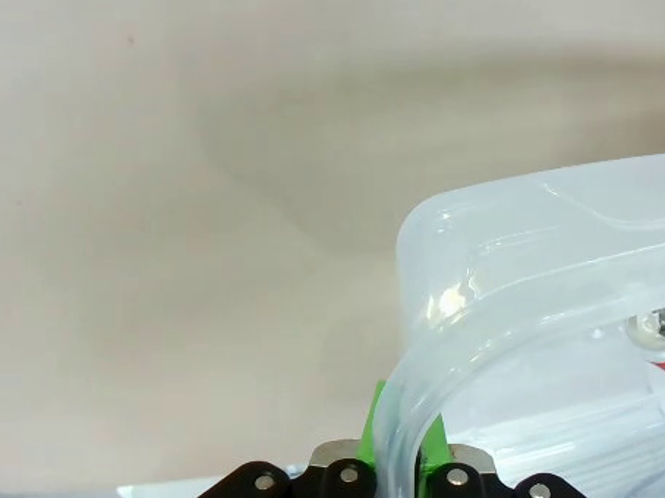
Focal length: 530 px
depth of point (365, 73)
Roughly is fine. Tell me briefly.
About 263 millimetres from the camera.

Point (60, 138) further away than point (309, 264)? (yes/no)
No.

How much further from the camera does point (3, 476) appear to be than point (617, 56)? Roughly is fine. Tell me briefly.
Roughly 150 millimetres.

Estimate the true distance between point (95, 63) and point (60, 138). Roughly is fine. Tell me briefly.
47 millimetres or so.

Q: distance between point (617, 56) and point (365, 73)? Roughly is fine. Tell me briefly.
Around 146 millimetres.

Say the depth of point (629, 50). Roughly is fine. Answer in a sentence.
It's 257 millimetres away.

